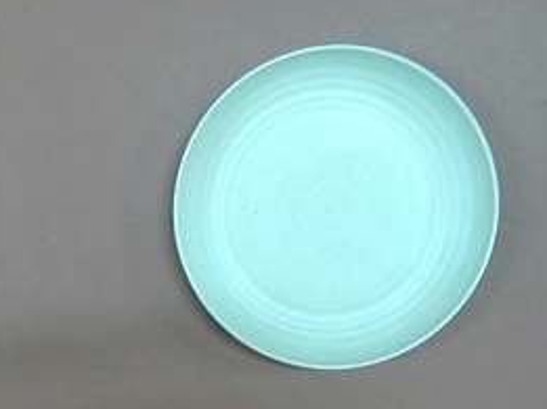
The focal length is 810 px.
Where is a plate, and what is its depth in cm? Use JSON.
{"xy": [336, 183], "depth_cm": 58.2}
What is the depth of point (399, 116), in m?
0.571
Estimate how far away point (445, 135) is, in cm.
56.7
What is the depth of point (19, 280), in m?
0.615
